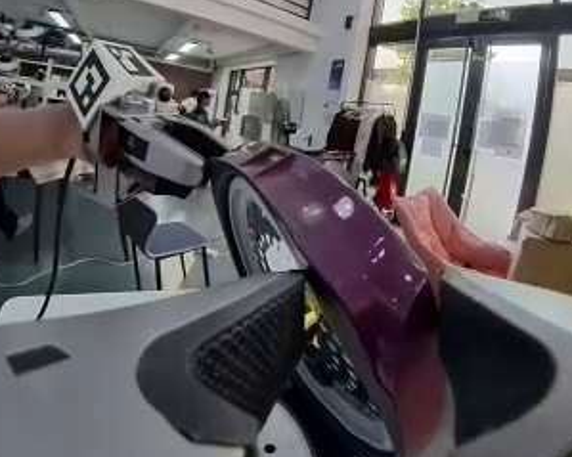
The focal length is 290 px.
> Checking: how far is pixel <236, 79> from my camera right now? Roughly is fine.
238 in
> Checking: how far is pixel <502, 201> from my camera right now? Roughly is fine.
92 in
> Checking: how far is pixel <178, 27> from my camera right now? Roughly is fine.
179 in
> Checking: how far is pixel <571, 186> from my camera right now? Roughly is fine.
69 in
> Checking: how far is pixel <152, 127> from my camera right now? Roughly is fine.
11 in
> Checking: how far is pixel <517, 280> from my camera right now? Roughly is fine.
50 in
